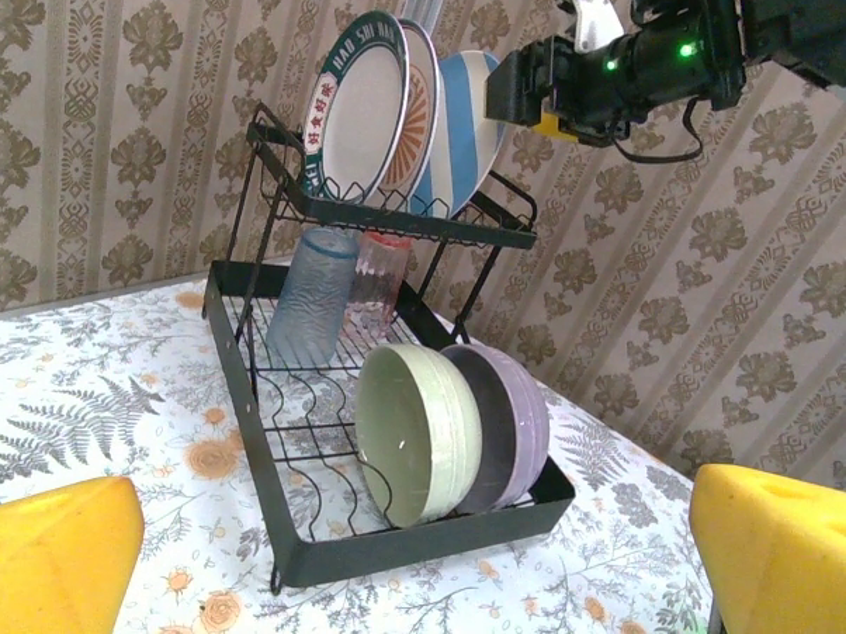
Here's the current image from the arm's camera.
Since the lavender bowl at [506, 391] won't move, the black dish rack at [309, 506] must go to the right in the image to meet it.
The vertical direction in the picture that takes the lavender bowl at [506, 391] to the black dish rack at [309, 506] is down.
